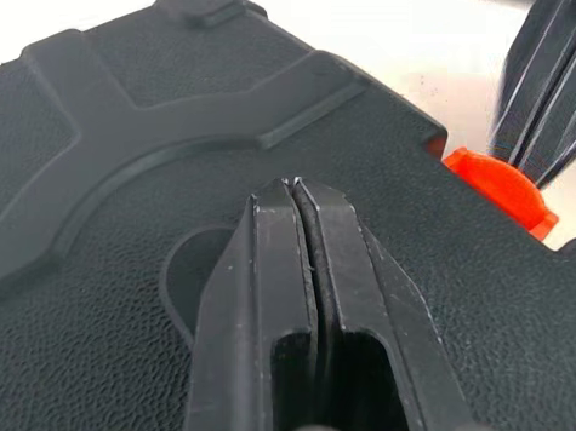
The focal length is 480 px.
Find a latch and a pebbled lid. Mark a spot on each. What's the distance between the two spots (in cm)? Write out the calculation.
Latch: at (502, 193), depth: about 11.4 cm
Pebbled lid: at (47, 277), depth: about 10.1 cm
Offset across the image: about 10.5 cm
Depth offset = 11.4 - 10.1 = 1.3 cm
Distance = sqrt(offset across the image^2 + depth offset^2) = sqrt(10.5^2 + 1.3^2) = 10.6 cm
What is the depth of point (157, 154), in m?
0.121
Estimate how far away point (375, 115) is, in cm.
13.0
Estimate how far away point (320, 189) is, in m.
0.089
